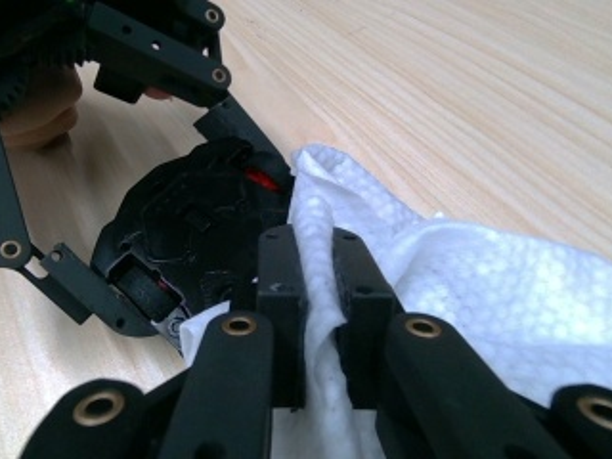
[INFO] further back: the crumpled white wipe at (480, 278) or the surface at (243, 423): the crumpled white wipe at (480, 278)
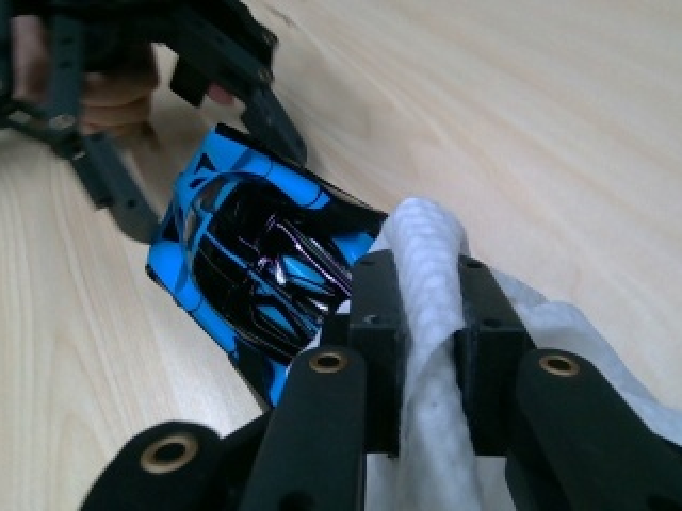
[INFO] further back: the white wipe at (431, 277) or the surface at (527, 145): the surface at (527, 145)
